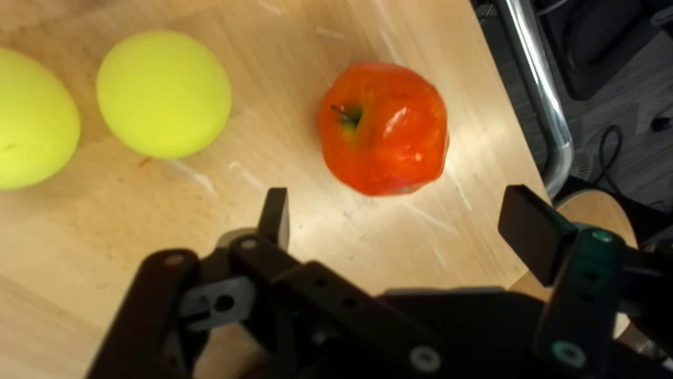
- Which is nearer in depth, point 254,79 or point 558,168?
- Point 254,79 is nearer.
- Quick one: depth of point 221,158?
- Estimated at 25.8 centimeters.
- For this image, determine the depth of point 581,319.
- Depth: 7.5 centimeters.
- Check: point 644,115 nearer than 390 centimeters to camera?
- yes
